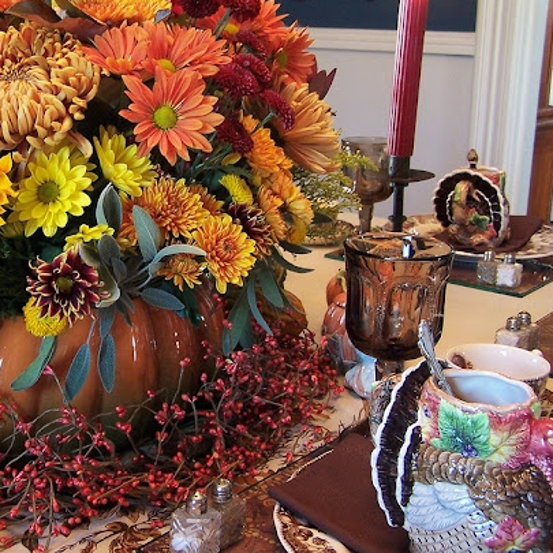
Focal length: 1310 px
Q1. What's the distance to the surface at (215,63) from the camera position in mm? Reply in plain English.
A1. The camera is 1097 millimetres from the surface at (215,63).

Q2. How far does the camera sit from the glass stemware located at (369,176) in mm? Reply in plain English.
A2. Around 1740 millimetres.

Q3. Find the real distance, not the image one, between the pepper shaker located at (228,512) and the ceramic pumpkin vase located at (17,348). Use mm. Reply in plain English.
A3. 228 millimetres or so.

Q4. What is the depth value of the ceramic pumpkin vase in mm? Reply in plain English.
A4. The ceramic pumpkin vase sits about 1113 millimetres away.

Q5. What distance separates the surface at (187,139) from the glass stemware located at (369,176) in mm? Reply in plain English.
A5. About 737 millimetres.

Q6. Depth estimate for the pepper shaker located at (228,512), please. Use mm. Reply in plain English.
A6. The camera is 1026 millimetres from the pepper shaker located at (228,512).

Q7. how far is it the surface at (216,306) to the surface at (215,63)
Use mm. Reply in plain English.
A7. Looks like 230 millimetres.

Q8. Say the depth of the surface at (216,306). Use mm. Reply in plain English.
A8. 1192 millimetres or so.

